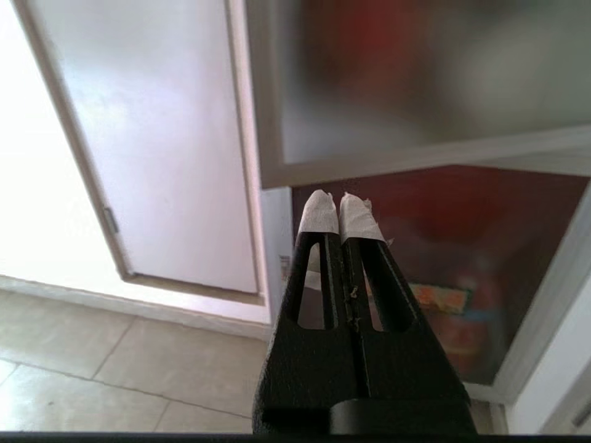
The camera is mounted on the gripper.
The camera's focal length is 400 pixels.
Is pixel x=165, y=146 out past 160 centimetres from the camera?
No

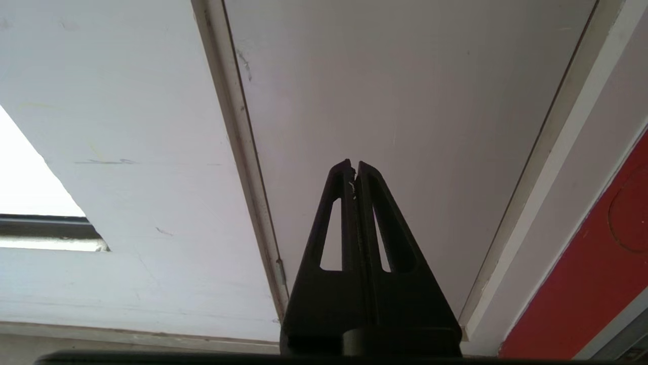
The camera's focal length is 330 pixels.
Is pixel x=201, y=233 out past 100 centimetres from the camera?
No

